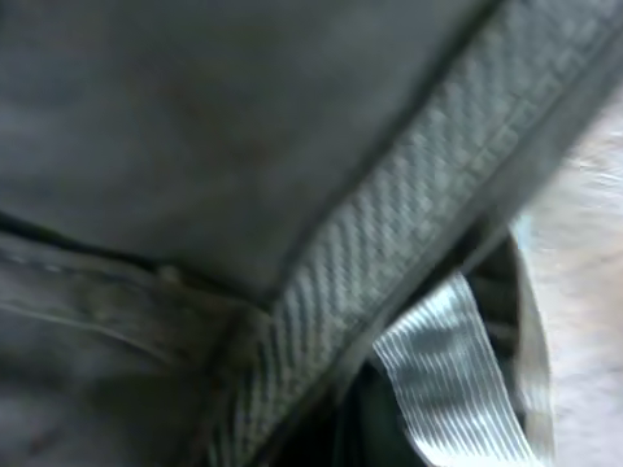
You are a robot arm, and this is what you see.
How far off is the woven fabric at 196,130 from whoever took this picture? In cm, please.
8.0 centimeters

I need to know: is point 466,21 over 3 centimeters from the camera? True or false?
True

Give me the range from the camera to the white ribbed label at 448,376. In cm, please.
9.1 centimeters

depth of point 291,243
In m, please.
0.087 meters

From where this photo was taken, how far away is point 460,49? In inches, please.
3.0 inches

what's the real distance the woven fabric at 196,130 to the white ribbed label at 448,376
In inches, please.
2.9 inches

